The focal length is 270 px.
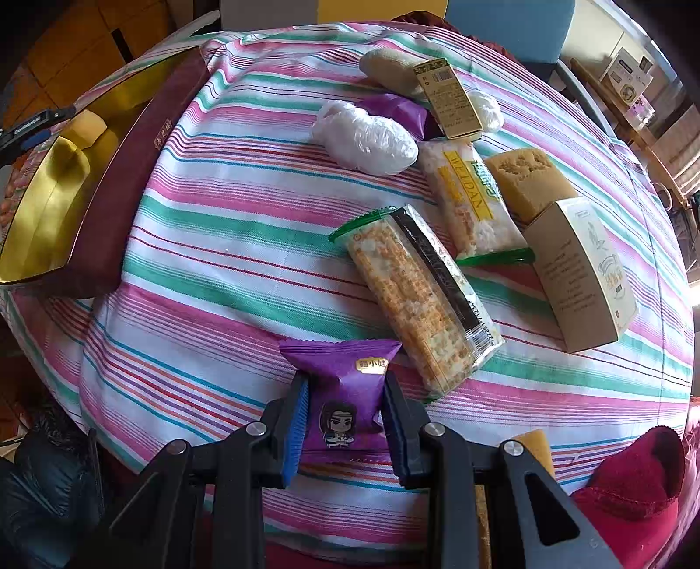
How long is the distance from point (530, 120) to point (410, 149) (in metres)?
0.22

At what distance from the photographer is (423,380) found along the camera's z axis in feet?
0.38

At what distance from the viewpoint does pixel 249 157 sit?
0.524 ft

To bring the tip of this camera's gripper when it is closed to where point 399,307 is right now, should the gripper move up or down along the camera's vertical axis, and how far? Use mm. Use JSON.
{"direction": "up", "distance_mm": 35}

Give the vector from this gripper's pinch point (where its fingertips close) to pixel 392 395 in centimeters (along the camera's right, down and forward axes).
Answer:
(1.6, -0.4, -3.6)

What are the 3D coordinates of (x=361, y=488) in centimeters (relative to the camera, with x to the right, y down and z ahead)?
(0.8, 9.1, 11.1)

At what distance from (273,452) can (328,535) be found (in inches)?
3.48

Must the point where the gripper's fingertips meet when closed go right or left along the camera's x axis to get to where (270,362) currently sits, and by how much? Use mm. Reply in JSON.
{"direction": "left", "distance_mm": 37}

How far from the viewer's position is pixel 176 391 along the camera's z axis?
0.12m

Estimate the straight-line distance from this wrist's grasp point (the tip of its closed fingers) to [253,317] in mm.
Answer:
56

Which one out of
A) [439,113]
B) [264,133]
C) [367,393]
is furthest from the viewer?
[264,133]

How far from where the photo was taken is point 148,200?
144 mm

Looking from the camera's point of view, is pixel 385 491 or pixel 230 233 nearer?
pixel 385 491

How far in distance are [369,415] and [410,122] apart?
6.87 inches

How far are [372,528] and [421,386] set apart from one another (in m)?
0.08

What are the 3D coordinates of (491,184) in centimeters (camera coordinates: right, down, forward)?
(9.0, -7.4, 13.5)

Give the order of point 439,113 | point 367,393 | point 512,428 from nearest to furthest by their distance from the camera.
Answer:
point 367,393 → point 512,428 → point 439,113

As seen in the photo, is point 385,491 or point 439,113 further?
point 439,113

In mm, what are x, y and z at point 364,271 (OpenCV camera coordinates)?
(9, -16, 126)

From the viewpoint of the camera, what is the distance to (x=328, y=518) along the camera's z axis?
0.349 feet

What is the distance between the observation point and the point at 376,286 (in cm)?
12.3

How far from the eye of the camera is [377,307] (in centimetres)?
13.7

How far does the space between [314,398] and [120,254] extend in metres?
0.16

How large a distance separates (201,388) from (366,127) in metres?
0.17

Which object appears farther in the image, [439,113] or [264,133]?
[264,133]

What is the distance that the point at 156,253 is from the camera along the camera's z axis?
0.14 m

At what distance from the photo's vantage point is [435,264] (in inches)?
4.89
